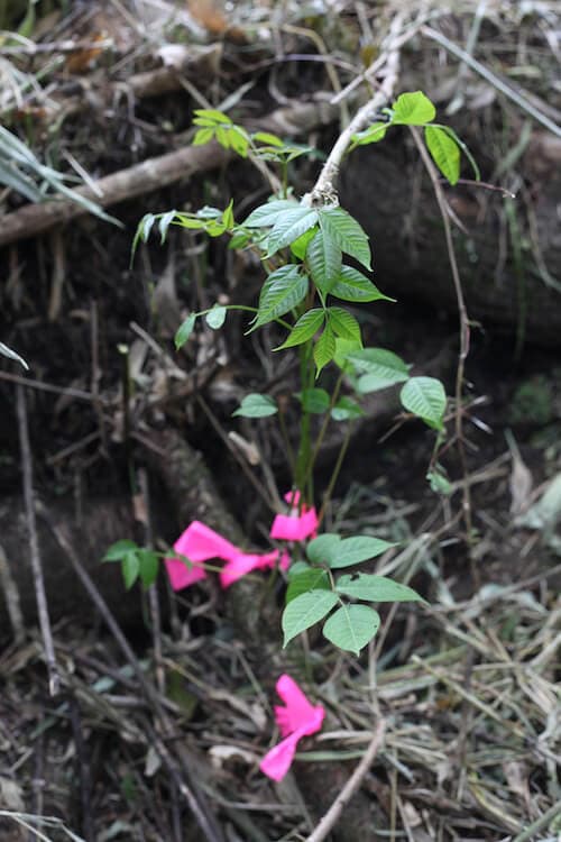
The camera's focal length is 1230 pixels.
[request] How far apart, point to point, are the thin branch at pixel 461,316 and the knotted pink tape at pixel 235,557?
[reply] roughly 12 inches
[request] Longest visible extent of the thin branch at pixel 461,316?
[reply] roughly 14 inches
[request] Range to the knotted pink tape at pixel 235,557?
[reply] roughly 43 inches
